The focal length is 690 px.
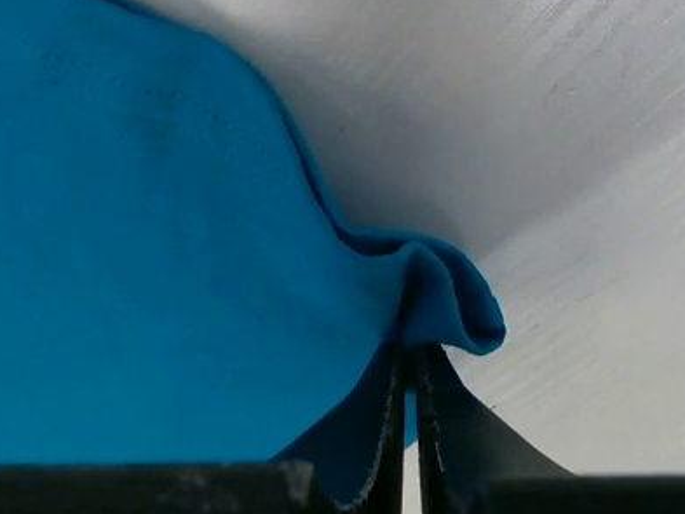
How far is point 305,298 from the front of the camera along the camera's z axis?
0.496ft

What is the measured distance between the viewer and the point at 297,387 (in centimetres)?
17.2

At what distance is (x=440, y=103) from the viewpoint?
0.124m

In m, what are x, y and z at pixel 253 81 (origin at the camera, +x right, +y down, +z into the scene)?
(-0.015, -0.031, 0.122)

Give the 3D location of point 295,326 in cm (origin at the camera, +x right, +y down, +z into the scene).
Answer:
(-1.0, 1.6, 15.8)

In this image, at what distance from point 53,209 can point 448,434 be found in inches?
3.84

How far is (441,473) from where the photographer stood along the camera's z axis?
0.252 feet

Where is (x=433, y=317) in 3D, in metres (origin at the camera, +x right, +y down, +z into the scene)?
(0.019, 0.013, 0.144)

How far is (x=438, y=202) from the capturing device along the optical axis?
0.452 feet

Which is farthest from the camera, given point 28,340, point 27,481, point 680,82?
point 28,340

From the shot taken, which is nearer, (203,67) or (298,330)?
(203,67)

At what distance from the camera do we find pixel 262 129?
12.8 cm

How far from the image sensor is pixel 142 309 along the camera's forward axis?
16.2cm

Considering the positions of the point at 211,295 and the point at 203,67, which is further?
the point at 211,295

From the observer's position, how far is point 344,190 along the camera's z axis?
0.138 metres

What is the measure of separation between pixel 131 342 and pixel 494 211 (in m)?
0.092

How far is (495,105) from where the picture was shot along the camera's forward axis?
123mm

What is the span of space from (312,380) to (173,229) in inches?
2.01

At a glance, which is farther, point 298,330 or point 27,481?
point 298,330

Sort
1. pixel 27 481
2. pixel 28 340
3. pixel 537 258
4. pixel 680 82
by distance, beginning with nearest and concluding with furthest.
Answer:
pixel 27 481 → pixel 680 82 → pixel 537 258 → pixel 28 340

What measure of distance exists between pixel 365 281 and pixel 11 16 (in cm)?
7.9

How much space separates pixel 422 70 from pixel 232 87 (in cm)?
3.4

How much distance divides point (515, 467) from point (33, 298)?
0.125m
